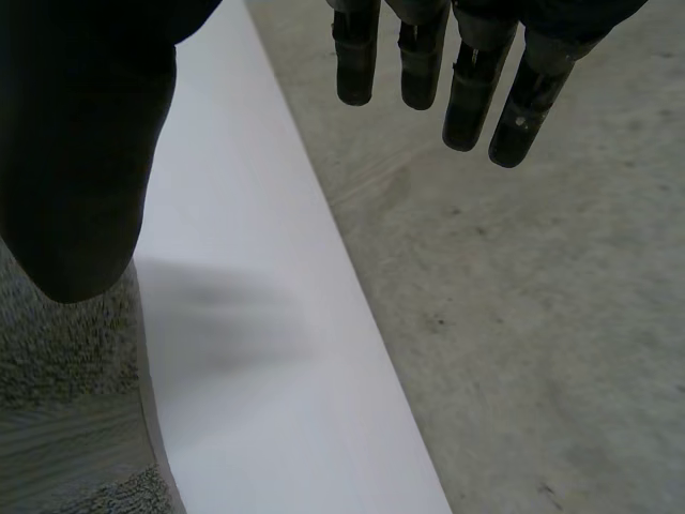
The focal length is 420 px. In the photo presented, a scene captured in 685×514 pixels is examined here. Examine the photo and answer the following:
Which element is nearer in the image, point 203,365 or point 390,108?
point 203,365

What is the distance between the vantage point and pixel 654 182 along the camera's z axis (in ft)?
1.38

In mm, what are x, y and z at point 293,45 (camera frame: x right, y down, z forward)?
(-71, -329, 665)

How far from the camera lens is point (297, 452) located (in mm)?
332

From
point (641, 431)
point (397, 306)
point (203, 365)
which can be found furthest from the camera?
point (397, 306)

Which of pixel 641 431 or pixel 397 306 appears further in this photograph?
pixel 397 306

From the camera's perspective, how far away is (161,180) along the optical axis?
0.35 meters

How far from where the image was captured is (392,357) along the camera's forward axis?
529 mm

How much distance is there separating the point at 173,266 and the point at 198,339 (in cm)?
5.9

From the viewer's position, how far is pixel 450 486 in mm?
479

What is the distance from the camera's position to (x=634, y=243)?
42.3cm

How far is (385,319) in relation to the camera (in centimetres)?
54.0

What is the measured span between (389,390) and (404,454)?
70 millimetres

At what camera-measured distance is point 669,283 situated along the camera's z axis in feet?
1.33

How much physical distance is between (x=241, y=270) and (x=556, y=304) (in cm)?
33.1

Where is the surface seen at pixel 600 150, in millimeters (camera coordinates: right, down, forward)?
(280, -110, 447)

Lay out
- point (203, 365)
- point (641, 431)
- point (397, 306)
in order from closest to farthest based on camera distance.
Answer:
1. point (203, 365)
2. point (641, 431)
3. point (397, 306)

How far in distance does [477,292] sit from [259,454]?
30.5 cm

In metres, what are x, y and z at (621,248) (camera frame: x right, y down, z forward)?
(0.290, -0.005, 0.428)

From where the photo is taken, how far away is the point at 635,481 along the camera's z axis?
0.40m

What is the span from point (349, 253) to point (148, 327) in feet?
1.08

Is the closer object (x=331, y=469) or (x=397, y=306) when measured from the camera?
(x=331, y=469)

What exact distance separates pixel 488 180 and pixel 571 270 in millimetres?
136
